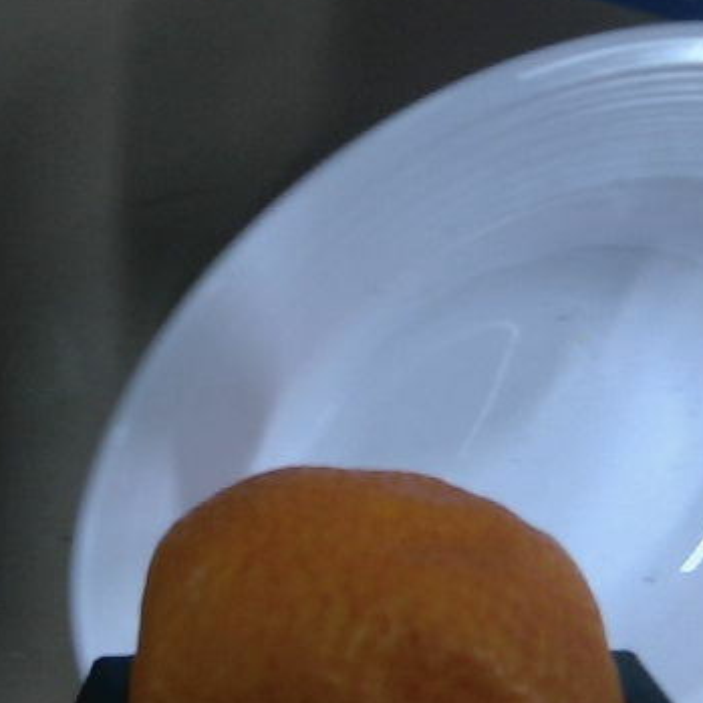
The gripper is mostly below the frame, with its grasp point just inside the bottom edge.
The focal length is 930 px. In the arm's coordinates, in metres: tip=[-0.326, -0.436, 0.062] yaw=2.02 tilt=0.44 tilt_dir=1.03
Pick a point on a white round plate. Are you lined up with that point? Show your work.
White round plate: pixel (605, 291)
Spot straight below the gripper: (259, 464)
Error right in the picture ≈ 0.079 m
Error up in the picture ≈ 0.042 m
Picture right, in the arm's axes = (cos(yaw), sin(yaw)) = (cos(2.02), sin(2.02)) = (-0.434, 0.901)
Picture up, in the arm's axes = (-sin(yaw), cos(yaw)) = (-0.901, -0.434)
Move = error right × picture right + error up × picture up = 0.079 × (-0.434, 0.901) + 0.042 × (-0.901, -0.434) = (-0.072, 0.053) m
Goal = tip + move = (-0.326, -0.436) + (-0.072, 0.053) = (-0.398, -0.383) m
Distance to move = √((-0.072)² + 0.053²) = 0.089 m
Lined up (within 0.02 m)? 0.089 ≥ 0.02, so no
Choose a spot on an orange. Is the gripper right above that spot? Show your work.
Orange: pixel (375, 657)
Spot straight below the gripper: (259, 464)
Error right in the picture ≈ -0.009 m (measured parallel to the ground, though from here the point appears right of the landing spot)
Error up in the picture ≈ 0.041 m (measured parallel to the ground, though from here the point appears below the landing spot)
Picture right, in the arm's axes = (cos(yaw), sin(yaw)) = (cos(2.02), sin(2.02)) = (-0.434, 0.901)
Picture up, in the arm's axes = (-sin(yaw), cos(yaw)) = (-0.901, -0.434)
Move = error right × picture right + error up × picture up = -0.009 × (-0.434, 0.901) + 0.041 × (-0.901, -0.434) = (-0.033, -0.026) m
Goal = tip + move = (-0.326, -0.436) + (-0.033, -0.026) = (-0.359, -0.462) m
Distance to move = √((-0.033)² + (-0.026)²) = 0.042 m
Lined up (within 0.02 m)? 0.042 ≥ 0.02, so no
